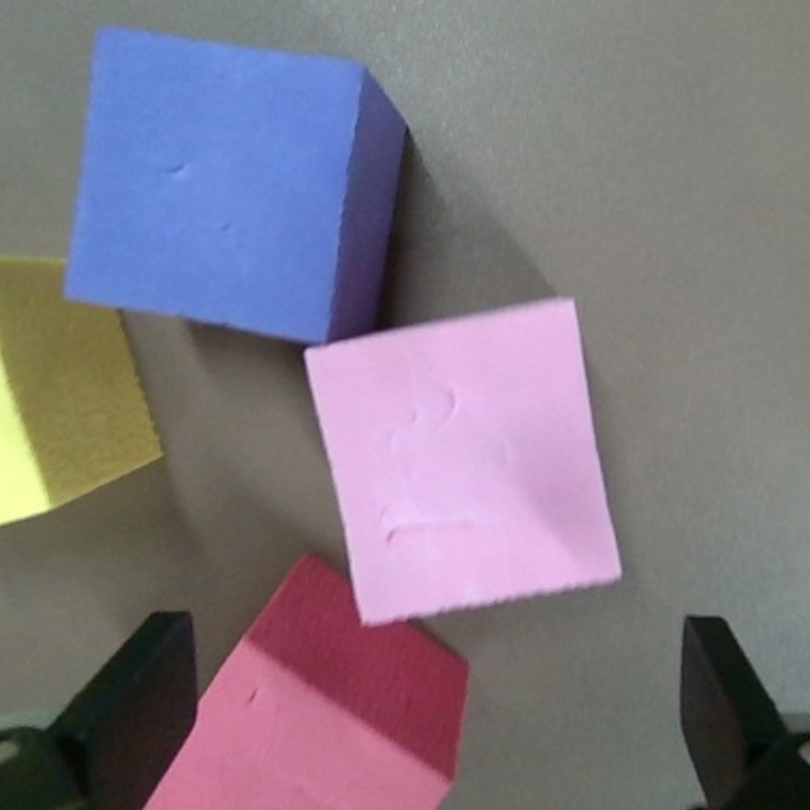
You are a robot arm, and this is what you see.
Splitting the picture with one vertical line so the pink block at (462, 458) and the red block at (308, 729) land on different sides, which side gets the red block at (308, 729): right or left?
left
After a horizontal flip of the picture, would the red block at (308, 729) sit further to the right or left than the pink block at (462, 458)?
right
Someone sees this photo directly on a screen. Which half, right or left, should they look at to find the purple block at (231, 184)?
left
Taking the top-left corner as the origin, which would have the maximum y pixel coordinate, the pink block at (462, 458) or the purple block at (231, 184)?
the pink block
